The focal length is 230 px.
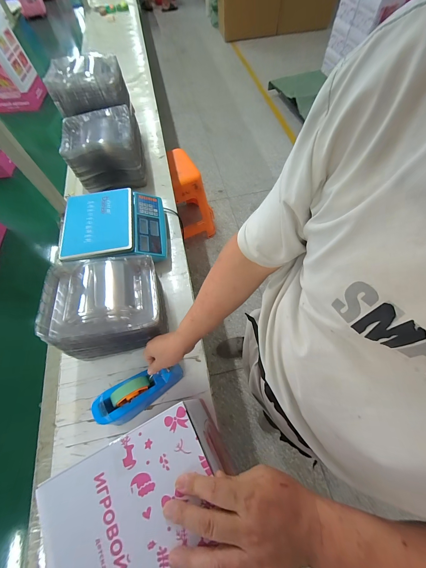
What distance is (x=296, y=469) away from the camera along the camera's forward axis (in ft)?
3.38

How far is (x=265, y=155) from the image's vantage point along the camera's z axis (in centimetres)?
194.7

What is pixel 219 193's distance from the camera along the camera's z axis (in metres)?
1.84

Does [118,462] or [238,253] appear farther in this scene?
[238,253]

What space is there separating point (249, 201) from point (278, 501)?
1.77 m

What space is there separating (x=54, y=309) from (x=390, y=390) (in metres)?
0.64

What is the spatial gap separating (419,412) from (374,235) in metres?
0.14

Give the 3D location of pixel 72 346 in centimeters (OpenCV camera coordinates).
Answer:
(-31.4, 13.8, 50.3)

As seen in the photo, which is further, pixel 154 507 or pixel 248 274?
pixel 248 274

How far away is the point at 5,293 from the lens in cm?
82.7

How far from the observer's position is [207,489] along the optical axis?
252 millimetres

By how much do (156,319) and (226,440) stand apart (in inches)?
35.72

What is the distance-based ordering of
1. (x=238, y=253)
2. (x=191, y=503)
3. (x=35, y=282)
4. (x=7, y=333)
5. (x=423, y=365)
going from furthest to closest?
1. (x=35, y=282)
2. (x=7, y=333)
3. (x=238, y=253)
4. (x=191, y=503)
5. (x=423, y=365)

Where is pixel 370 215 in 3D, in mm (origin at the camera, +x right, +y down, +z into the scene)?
(115, -50, 165)

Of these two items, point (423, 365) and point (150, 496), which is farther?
point (150, 496)

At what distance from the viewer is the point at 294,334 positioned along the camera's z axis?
27.9 centimetres

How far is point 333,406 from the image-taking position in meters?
0.24

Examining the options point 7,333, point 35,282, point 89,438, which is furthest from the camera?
point 35,282

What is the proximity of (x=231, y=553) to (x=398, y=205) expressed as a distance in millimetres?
349

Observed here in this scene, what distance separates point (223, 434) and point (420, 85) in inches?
50.99

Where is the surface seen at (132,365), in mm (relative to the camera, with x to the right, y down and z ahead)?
(-224, 227, 626)

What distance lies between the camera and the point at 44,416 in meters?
0.58

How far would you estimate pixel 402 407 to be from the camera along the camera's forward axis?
0.620ft
